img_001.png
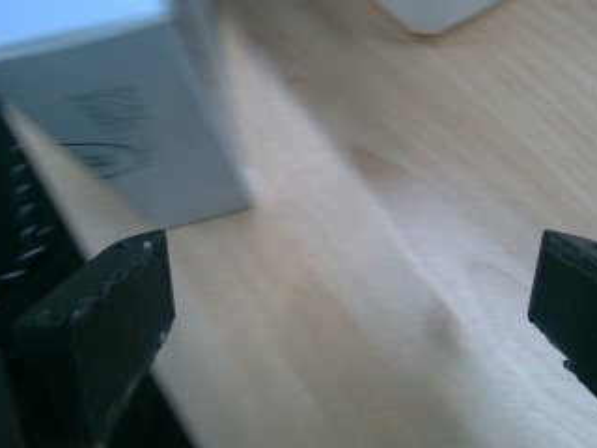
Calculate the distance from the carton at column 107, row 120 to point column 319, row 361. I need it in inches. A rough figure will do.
4
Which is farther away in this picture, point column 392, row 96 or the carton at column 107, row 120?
point column 392, row 96
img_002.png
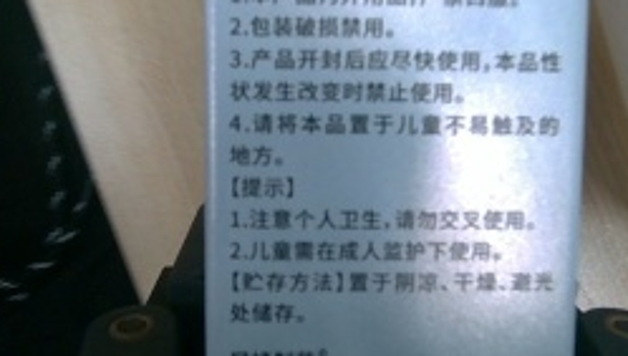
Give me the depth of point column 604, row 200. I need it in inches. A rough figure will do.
6
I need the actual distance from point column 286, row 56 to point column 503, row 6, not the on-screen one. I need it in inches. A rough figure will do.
1
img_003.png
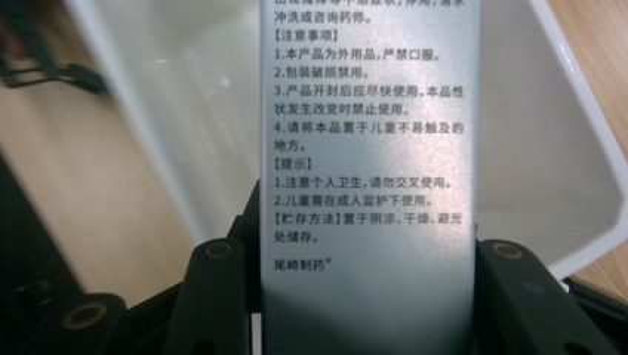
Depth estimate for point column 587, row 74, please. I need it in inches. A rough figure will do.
11
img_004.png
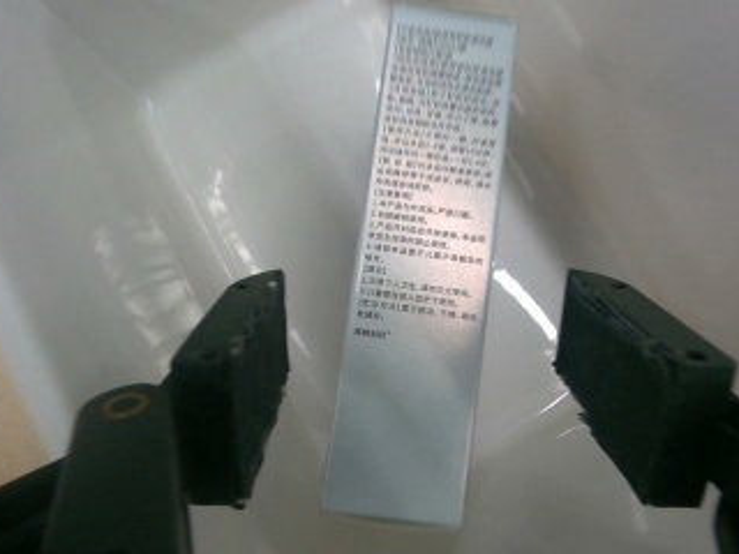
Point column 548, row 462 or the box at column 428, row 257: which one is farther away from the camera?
point column 548, row 462
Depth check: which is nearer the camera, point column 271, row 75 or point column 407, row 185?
point column 407, row 185
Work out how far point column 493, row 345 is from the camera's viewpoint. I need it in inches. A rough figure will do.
8
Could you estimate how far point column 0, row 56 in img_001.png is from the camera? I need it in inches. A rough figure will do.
3
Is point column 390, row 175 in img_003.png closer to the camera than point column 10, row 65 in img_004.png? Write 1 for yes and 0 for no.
1
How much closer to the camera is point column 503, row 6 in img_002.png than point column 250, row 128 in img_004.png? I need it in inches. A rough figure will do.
7
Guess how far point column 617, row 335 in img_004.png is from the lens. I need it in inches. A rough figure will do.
3
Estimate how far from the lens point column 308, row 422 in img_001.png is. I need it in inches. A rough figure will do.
5
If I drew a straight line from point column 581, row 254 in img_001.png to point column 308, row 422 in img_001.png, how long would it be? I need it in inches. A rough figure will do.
4
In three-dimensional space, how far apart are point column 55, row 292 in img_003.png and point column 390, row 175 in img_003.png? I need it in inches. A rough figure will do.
14
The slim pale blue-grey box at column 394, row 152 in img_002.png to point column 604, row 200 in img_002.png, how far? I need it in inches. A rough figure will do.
5
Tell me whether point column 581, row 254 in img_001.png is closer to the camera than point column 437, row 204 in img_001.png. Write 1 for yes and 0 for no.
1
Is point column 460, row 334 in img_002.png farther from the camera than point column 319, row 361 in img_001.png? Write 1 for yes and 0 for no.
0
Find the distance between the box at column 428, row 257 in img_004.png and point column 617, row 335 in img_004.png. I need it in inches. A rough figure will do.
2
